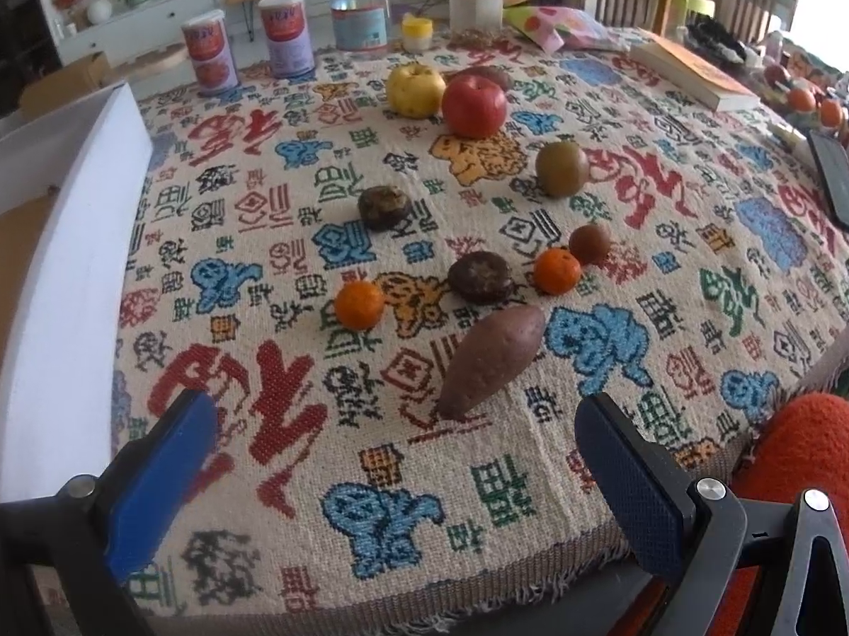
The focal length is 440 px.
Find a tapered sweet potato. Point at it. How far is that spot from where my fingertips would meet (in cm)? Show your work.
Where the fingertips would meet: pixel (391, 383), depth ≈ 13.1 cm
Tapered sweet potato: pixel (492, 361), depth ≈ 22.5 cm
Forward = object depth - fingertip depth = 22.5 - 13.1 = 9.4 cm
Right of the fingertips ≈ 5.3 cm
Down from the fingertips ≈ 1.4 cm
Distance = sqrt(forward^2 + right^2 + down^2) = sqrt(9.4^2 + 5.3^2 + 1.4^2) = 10.9 cm
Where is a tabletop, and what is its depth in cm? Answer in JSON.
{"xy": [566, 497], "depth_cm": 19.8}
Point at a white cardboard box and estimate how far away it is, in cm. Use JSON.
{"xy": [66, 296], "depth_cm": 22.7}
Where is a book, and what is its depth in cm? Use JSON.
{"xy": [699, 73], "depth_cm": 48.4}
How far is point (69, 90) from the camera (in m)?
2.015
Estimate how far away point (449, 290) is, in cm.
30.0
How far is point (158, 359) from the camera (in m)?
0.275
